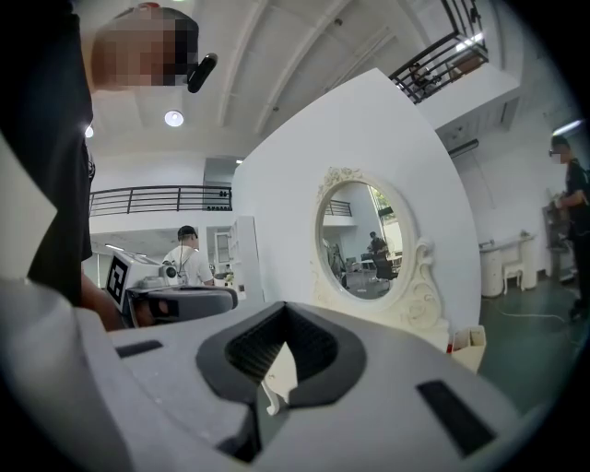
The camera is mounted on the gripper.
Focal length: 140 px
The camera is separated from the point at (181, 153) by 132.4 in.
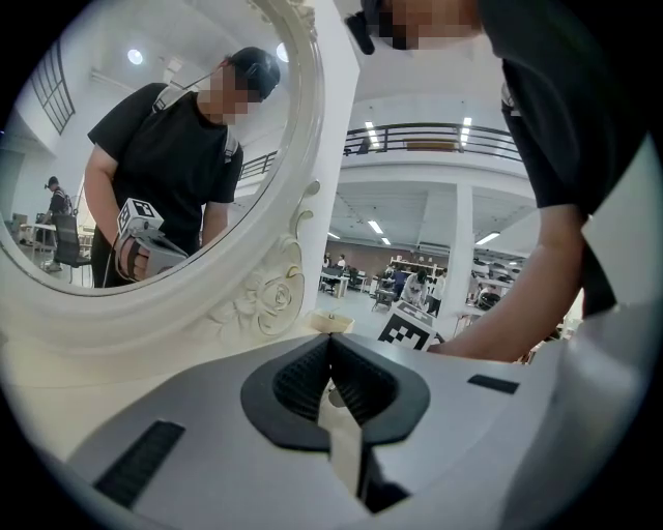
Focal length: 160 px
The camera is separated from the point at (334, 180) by 18.0 in.
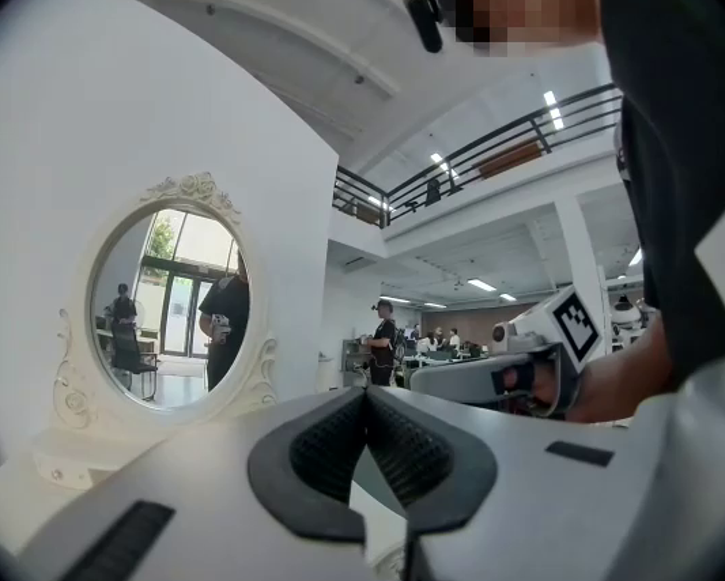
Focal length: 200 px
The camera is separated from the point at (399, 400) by 3.5 in.
